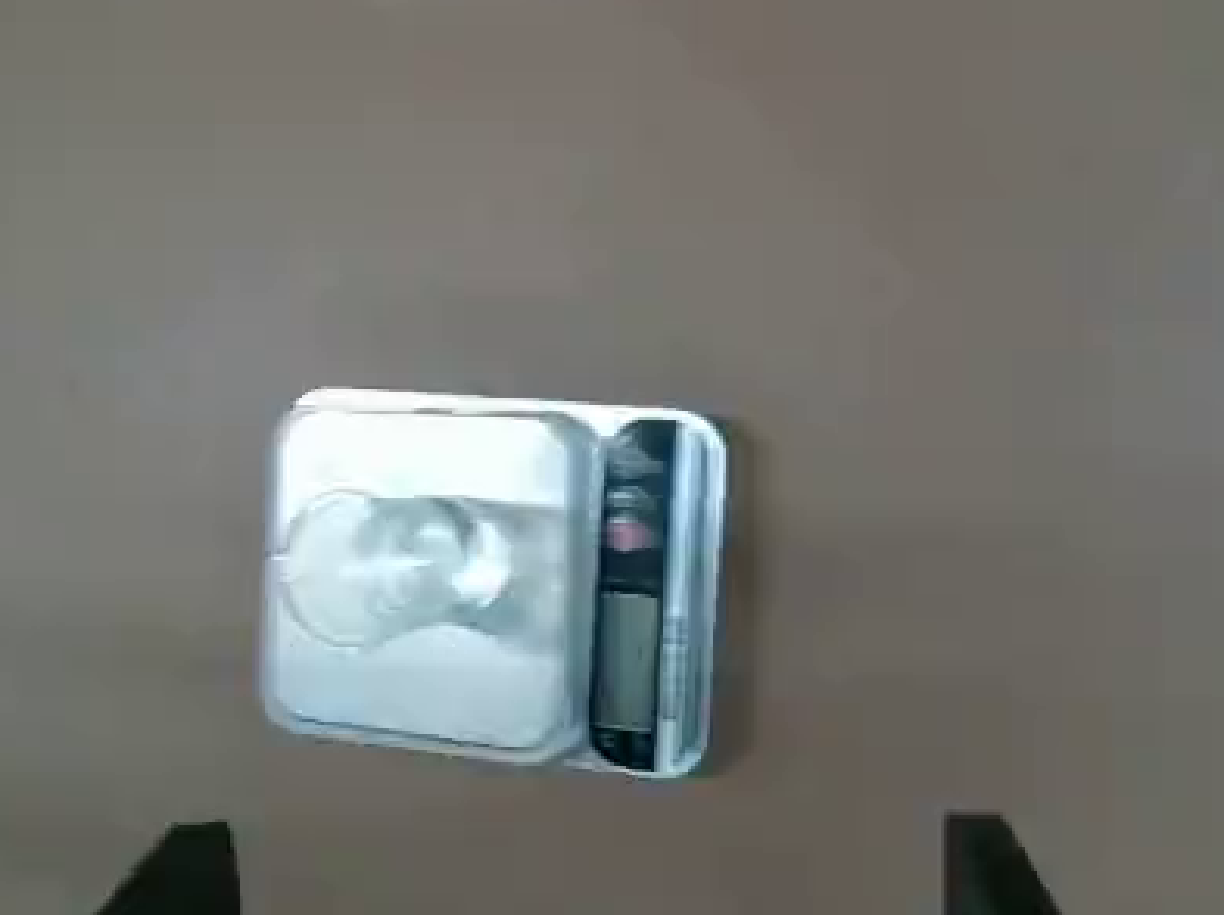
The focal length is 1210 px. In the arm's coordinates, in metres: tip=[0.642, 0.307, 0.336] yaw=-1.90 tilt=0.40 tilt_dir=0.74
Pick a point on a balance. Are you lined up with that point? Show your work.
Balance: pixel (643, 602)
Where the gripper would land: (951, 601)
Gap right in the image ≈ -0.118 m
Gap up in the image ≈ -0.001 m
Image right, in the arm's axes = (cos(yaw), sin(yaw)) = (cos(-1.90), sin(-1.90)) = (-0.323, -0.946)
Image up, in the arm's axes = (-sin(yaw), cos(yaw)) = (0.946, -0.323)
Move = gap right × image right + gap up × image up = -0.118 × (-0.323, -0.946) + (-0.001) × (0.946, -0.323) = (0.037, 0.112) m
Target = tip + move = (0.642, 0.307) + (0.037, 0.112) = (0.679, 0.419) m
Length of the move = √(0.037² + 0.112²) = 0.118 m
Lined up (within 0.02 m)? 0.118 ≥ 0.02, so no
